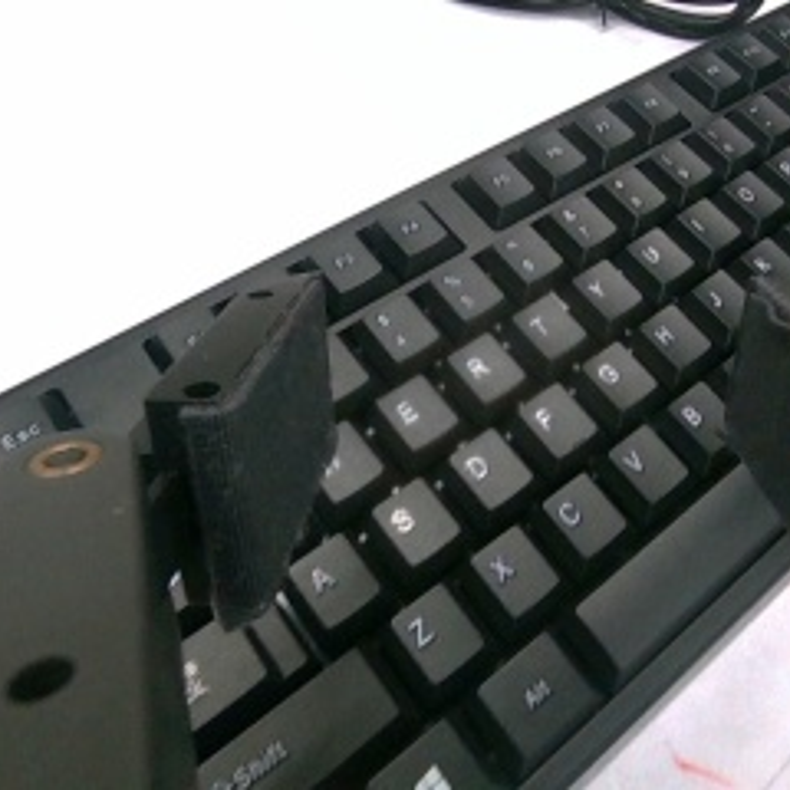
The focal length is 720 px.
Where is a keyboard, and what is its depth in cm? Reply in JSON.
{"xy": [548, 548], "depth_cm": 14.5}
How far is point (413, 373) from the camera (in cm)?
15.9
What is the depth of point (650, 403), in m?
0.162
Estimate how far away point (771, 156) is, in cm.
20.1
